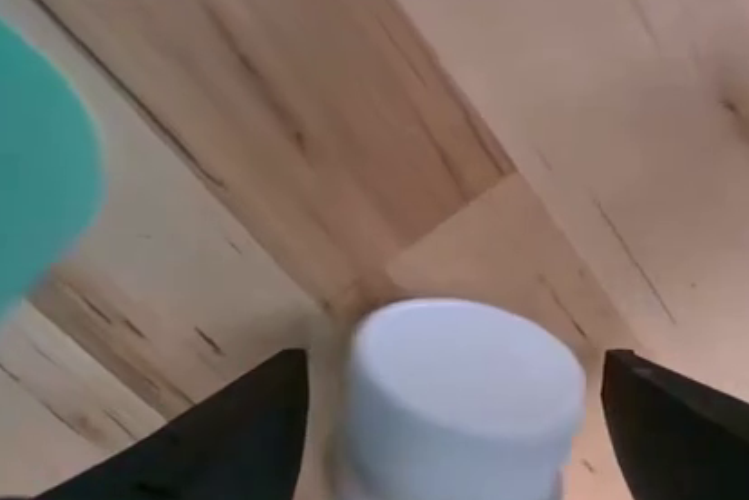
Question: Up or down from the gripper's aim in the wrist cam: how far to the white rounded cap? Reply in plain English.
Answer: In the eye-in-hand camera, the up/down gap between the gripper's aim and the white rounded cap is 0.001 m down.

